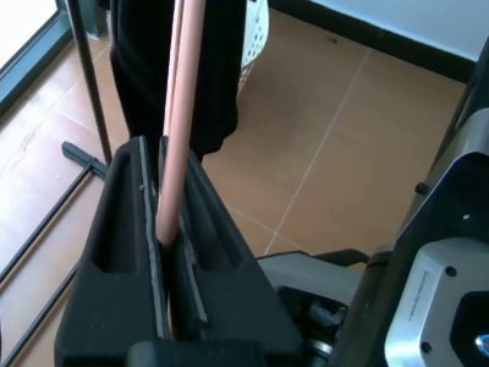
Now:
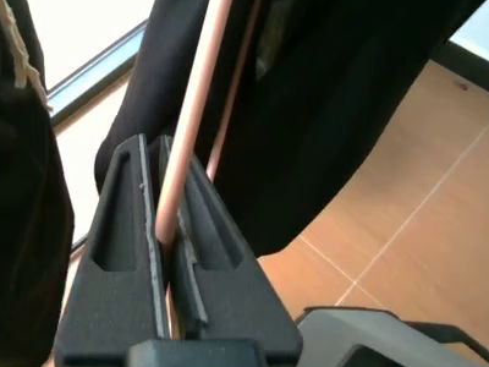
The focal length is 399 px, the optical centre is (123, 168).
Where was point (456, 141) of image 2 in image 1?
[336, 89]
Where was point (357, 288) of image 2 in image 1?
[278, 237]
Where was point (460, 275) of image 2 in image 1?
[359, 205]
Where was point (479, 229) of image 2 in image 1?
[367, 161]
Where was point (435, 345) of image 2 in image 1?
[340, 269]
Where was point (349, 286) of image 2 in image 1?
[272, 237]
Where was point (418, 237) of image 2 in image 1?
[321, 180]
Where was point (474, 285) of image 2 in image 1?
[371, 210]
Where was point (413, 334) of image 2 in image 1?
[322, 265]
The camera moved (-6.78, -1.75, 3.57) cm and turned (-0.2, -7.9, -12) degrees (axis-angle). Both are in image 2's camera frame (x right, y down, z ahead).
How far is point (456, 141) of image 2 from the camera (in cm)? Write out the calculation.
Match in image 1: (336, 89)
Lens distortion: too large to triangulate
Estimated depth ≈ 119.3 cm
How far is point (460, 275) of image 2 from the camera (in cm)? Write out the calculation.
Match in image 1: (359, 205)
Lens distortion: too large to triangulate
Estimated depth ≈ 101.4 cm
